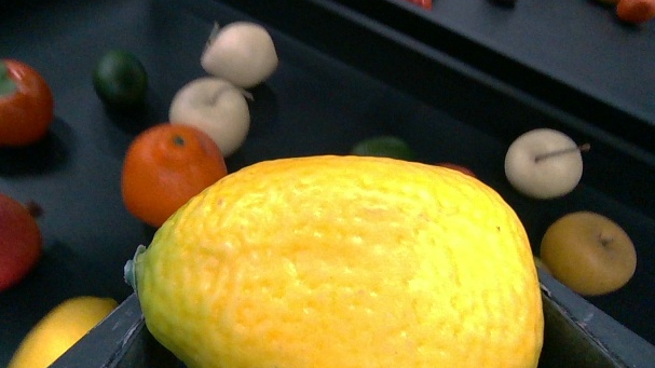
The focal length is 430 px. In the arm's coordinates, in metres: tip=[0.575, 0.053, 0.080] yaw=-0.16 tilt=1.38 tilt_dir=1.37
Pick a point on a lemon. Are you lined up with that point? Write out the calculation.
Lemon: pixel (342, 294)
Where the gripper would land, going straight down: (343, 276)
Error right in the picture: about -0.009 m
Error up in the picture: about -0.023 m
Picture right, in the arm's axes = (cos(yaw), sin(yaw)) = (cos(-0.16), sin(-0.16)) = (0.987, -0.159)
Picture up, in the arm's axes = (-sin(yaw), cos(yaw)) = (0.159, 0.987)
Move = error right * picture right + error up * picture up = -0.009 * (0.987, -0.159) + (-0.023) * (0.159, 0.987) = (-0.013, -0.021) m
New position = tip + move = (0.575, 0.053) + (-0.013, -0.021) = (0.562, 0.032) m
Distance to move = sqrt((-0.013)^2 + (-0.021)^2) = 0.025 m
Lined up (within 0.02 m)? 0.025 >= 0.02, so no
